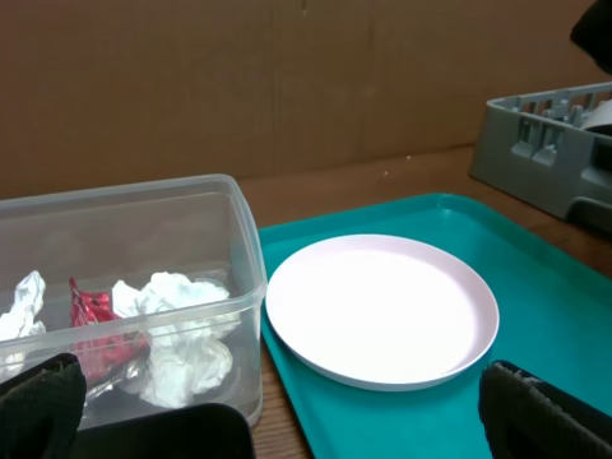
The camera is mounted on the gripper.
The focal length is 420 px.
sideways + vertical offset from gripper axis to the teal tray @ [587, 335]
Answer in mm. right by 240 mm, then down by 145 mm
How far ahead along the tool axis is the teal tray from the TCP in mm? 185 mm
